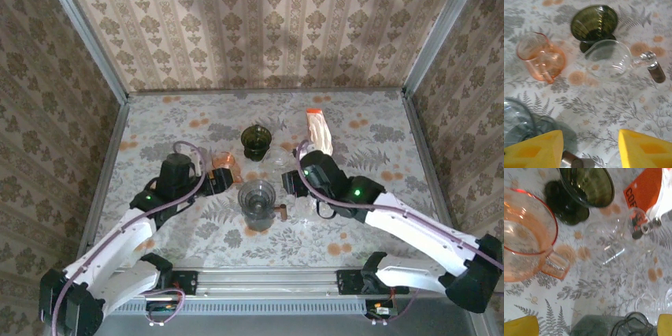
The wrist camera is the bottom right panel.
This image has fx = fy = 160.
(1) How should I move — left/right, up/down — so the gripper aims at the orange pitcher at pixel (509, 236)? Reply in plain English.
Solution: 12.9 cm left and 0.9 cm up, then it's aligned.
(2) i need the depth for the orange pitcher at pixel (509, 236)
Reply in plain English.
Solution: Roughly 23.2 cm.
